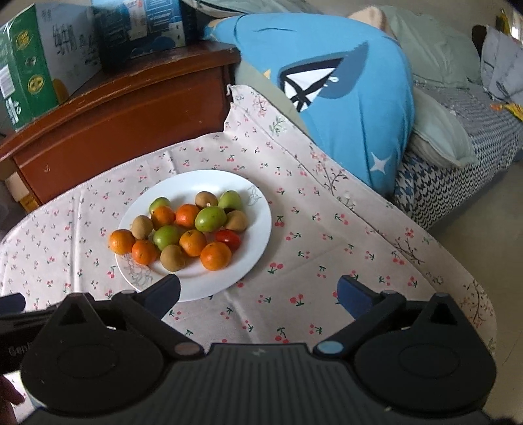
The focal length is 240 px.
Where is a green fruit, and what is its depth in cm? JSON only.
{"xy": [211, 219], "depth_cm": 26.4}
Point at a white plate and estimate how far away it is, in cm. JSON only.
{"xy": [200, 282], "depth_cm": 24.4}
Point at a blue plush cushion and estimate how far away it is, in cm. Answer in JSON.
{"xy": [344, 74], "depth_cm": 17.9}
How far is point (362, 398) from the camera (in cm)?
3.7
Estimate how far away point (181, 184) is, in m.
0.35
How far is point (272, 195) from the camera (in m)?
0.34
